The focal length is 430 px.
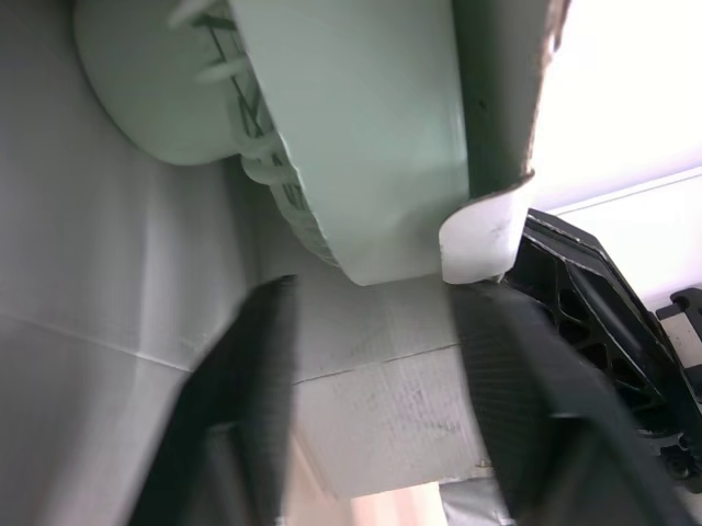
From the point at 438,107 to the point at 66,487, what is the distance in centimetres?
8.7

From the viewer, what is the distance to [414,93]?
62mm

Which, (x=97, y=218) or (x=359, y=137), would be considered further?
(x=97, y=218)

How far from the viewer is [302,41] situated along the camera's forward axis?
5.8 cm

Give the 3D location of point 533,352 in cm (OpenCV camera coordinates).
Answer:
(2.7, 1.3, 6.4)

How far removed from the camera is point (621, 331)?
0.112 meters

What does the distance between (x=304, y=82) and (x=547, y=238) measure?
7.8 cm

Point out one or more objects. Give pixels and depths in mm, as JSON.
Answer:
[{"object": "pale green plastic fan", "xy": [352, 132], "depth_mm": 65}]

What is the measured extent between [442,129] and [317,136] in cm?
1.9

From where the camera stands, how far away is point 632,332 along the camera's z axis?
112 millimetres

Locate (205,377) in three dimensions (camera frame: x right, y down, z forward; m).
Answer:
(-0.023, 0.017, 0.067)

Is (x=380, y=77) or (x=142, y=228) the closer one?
(x=380, y=77)

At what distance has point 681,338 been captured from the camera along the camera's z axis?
0.389ft

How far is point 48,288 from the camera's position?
0.075 m

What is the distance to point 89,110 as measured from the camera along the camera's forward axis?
9.4 centimetres

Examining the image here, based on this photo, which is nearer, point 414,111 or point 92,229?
point 414,111

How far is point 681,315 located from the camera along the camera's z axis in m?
0.123
